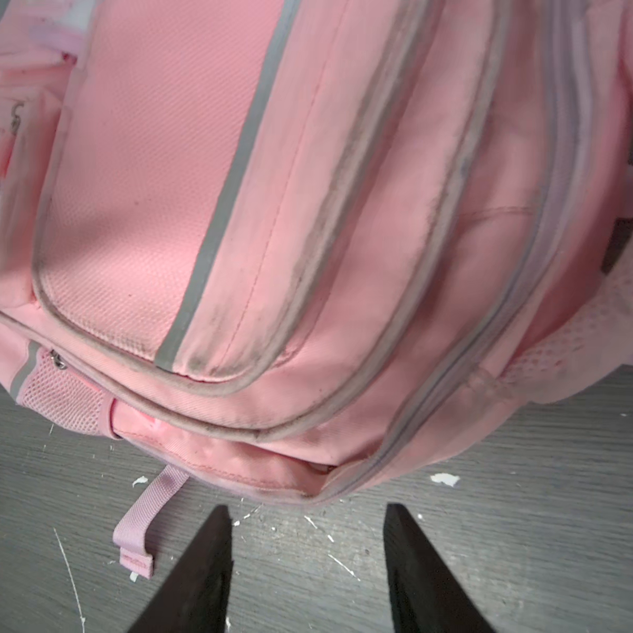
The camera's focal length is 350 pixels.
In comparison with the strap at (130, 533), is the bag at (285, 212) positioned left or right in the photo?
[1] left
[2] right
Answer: 2
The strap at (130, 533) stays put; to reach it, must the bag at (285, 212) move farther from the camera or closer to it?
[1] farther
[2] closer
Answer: 1
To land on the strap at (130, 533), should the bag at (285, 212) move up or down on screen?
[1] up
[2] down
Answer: 2
